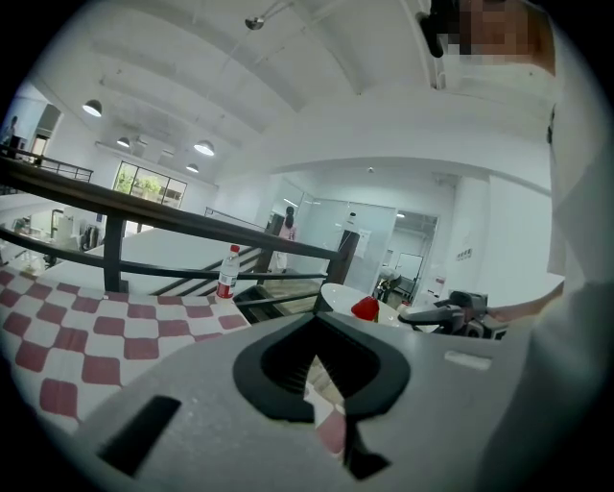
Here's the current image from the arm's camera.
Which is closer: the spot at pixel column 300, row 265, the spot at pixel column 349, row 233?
the spot at pixel column 349, row 233

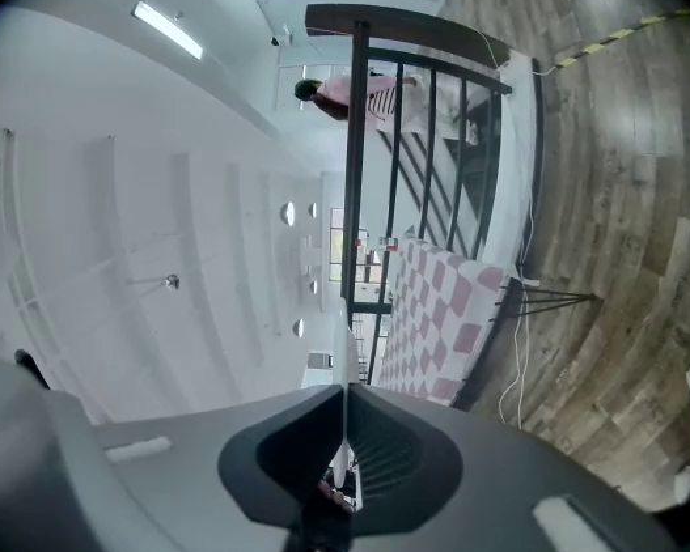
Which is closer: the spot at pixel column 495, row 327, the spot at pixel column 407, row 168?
the spot at pixel column 495, row 327

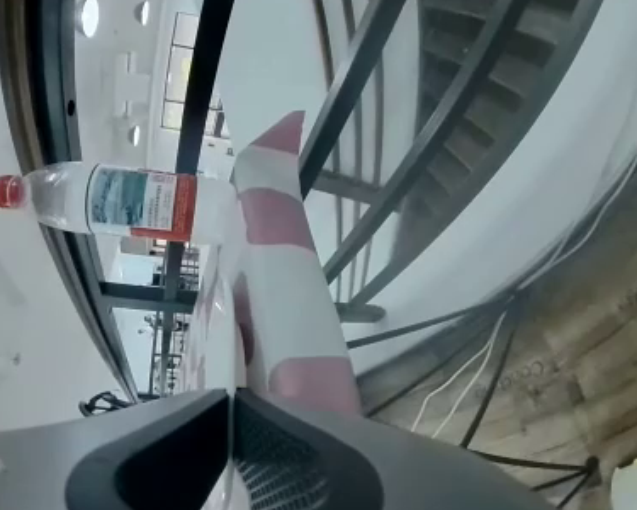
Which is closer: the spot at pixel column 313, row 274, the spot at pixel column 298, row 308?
the spot at pixel column 298, row 308

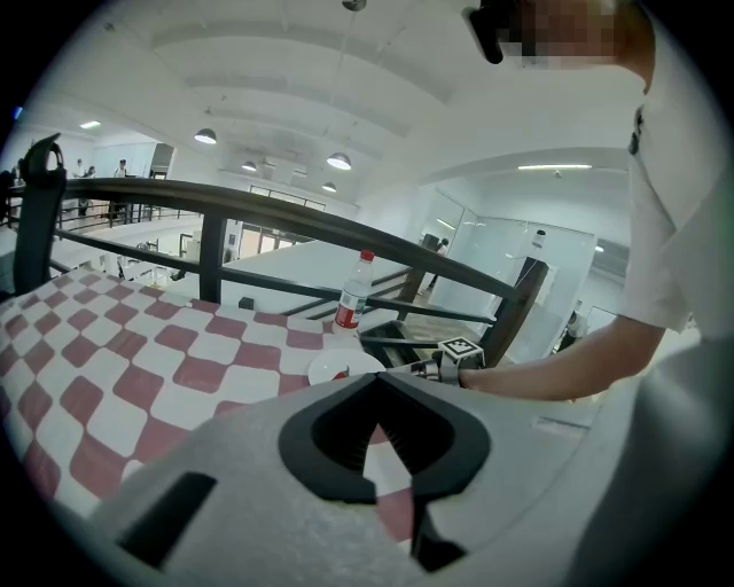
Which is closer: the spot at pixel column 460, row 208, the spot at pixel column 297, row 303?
the spot at pixel column 297, row 303

